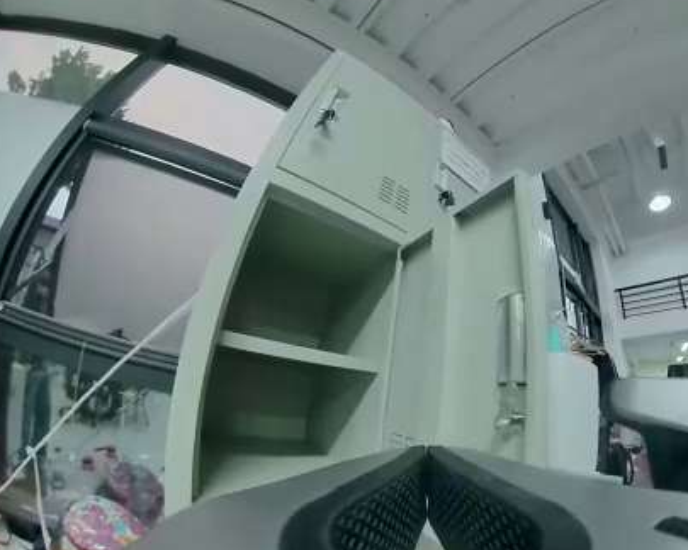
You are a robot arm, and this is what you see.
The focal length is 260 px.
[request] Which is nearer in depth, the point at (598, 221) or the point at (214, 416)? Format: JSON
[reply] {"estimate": "point at (214, 416)"}
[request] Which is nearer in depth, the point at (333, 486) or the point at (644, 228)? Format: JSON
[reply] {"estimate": "point at (333, 486)"}
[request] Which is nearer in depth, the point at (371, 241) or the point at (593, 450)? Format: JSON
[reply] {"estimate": "point at (371, 241)"}
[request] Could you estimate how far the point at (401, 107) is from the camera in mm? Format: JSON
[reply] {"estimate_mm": 622}
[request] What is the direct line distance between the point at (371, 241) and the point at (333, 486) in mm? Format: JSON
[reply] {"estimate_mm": 456}
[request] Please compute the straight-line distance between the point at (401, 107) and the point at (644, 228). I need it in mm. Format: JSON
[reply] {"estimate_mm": 6928}
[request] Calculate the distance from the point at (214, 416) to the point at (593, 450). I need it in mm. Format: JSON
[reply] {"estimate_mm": 1449}
